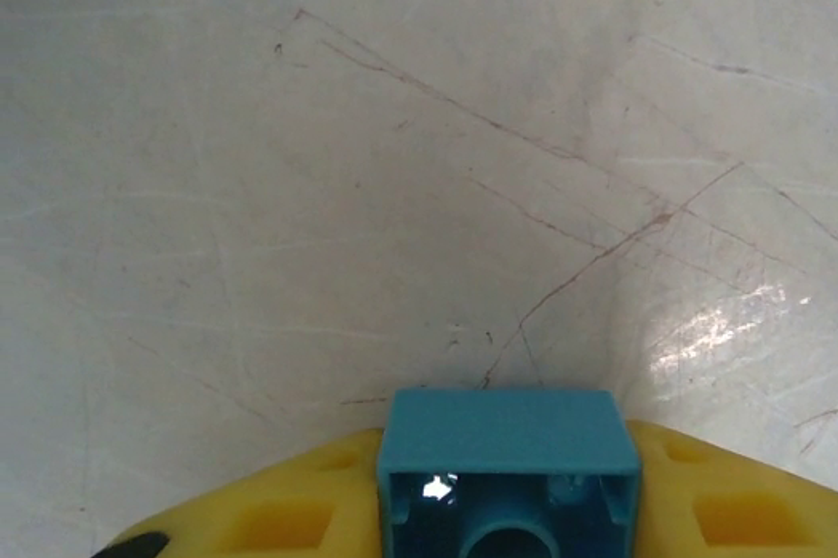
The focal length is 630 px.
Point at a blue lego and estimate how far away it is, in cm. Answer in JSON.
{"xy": [510, 435], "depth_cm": 8.0}
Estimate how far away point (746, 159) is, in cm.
9.3
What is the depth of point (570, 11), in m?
0.085
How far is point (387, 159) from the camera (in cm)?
8.7
